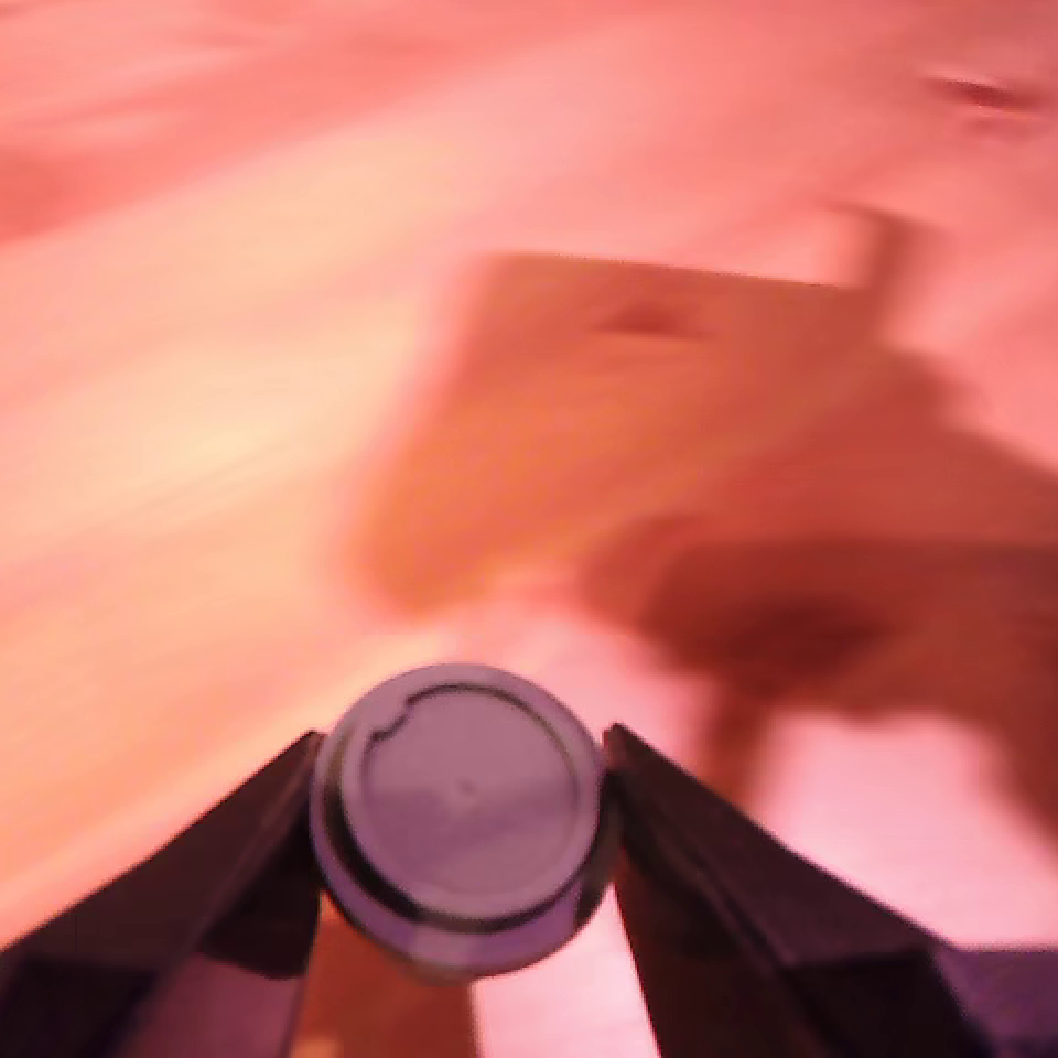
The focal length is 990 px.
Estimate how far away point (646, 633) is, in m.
0.199
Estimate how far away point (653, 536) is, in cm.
21.2
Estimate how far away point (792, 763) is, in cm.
18.7
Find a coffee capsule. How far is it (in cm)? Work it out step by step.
Position in the image: (459, 818)
Edges: (428, 666), (494, 974)
Span in the image = √((494 − 428)² + (974 − 666)²) = 315 px
True span ≈ 3.3 cm
Distance from the camera = focal length × true span / span in the image = 990 × 3.3 / 315 = 10.4 cm
